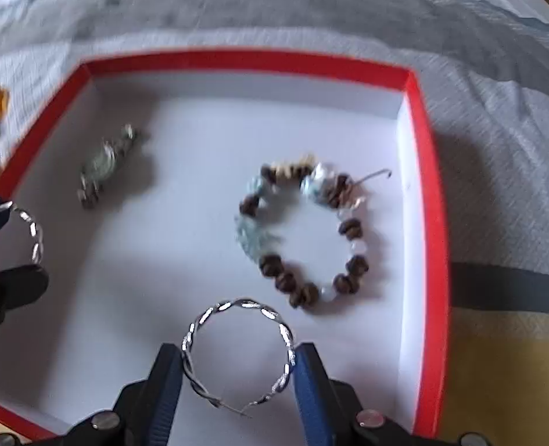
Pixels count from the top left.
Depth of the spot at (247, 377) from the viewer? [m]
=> 0.132 m
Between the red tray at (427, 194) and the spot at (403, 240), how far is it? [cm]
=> 2.8 cm
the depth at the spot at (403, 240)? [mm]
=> 158 mm
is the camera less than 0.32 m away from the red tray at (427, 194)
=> yes
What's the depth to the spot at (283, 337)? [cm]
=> 12.9 cm
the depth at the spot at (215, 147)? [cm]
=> 19.3 cm
